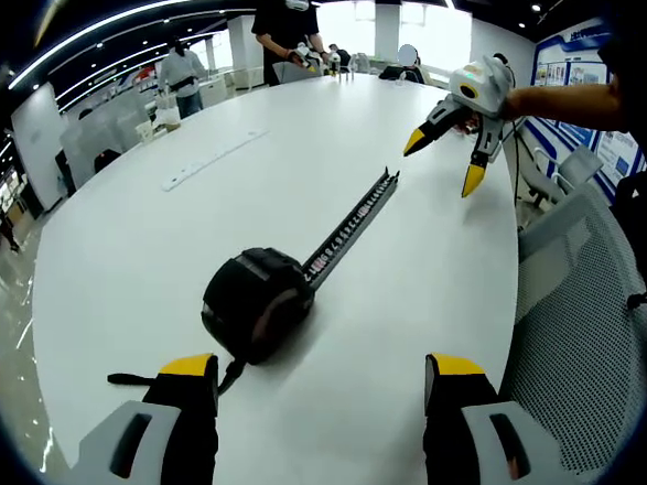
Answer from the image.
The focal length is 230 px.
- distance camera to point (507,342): 7 in
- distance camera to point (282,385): 7 in
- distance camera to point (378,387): 7 in
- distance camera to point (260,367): 7 in
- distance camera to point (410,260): 10 in
